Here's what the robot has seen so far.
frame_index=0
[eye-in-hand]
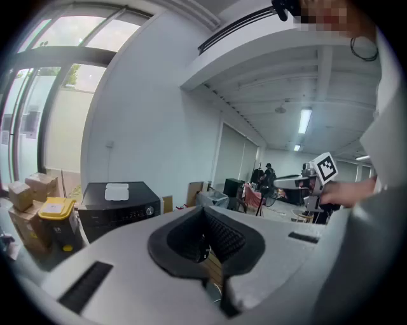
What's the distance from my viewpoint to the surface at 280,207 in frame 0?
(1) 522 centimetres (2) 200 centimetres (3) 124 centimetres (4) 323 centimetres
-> 4
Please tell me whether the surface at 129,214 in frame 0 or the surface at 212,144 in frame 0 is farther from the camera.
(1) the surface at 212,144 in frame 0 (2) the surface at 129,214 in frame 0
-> 1
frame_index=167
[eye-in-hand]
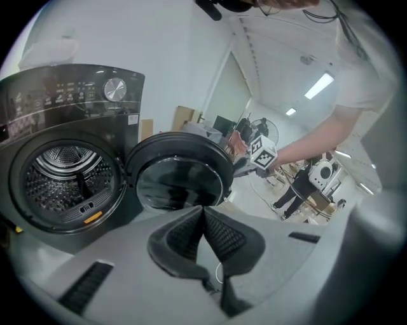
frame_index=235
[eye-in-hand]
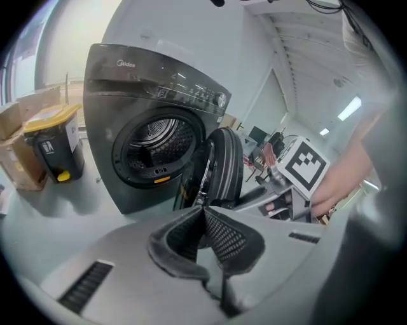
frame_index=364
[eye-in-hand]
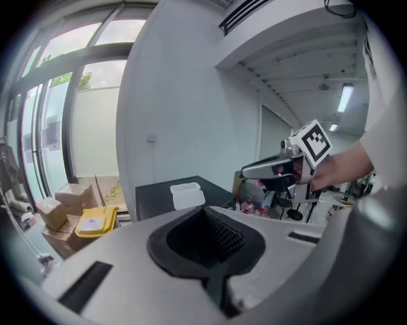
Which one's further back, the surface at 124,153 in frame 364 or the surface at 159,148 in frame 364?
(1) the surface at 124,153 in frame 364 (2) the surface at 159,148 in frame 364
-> 2
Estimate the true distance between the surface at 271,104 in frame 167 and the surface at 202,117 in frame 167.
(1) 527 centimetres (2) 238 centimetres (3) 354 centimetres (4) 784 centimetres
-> 1
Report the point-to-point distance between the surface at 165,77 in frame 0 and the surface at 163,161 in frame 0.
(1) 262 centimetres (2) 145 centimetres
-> 2
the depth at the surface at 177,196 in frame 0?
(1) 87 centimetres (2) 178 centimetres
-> 2
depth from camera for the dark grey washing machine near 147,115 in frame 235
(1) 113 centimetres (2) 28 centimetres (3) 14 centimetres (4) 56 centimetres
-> 2
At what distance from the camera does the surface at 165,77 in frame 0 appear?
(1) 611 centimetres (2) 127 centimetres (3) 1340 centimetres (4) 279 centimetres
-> 2
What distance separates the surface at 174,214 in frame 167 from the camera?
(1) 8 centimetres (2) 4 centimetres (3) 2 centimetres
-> 1
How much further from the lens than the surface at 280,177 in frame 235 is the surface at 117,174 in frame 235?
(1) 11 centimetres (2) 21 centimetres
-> 2
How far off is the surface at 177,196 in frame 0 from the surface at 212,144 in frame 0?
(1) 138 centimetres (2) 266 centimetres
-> 1
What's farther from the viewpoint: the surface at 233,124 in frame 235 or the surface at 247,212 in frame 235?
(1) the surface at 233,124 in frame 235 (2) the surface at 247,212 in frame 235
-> 1
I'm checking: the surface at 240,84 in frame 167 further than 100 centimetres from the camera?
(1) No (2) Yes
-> 2
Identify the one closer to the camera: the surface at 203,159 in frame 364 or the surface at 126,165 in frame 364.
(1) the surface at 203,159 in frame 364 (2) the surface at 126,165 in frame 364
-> 2
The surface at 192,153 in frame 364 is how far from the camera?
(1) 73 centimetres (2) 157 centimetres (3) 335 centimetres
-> 2
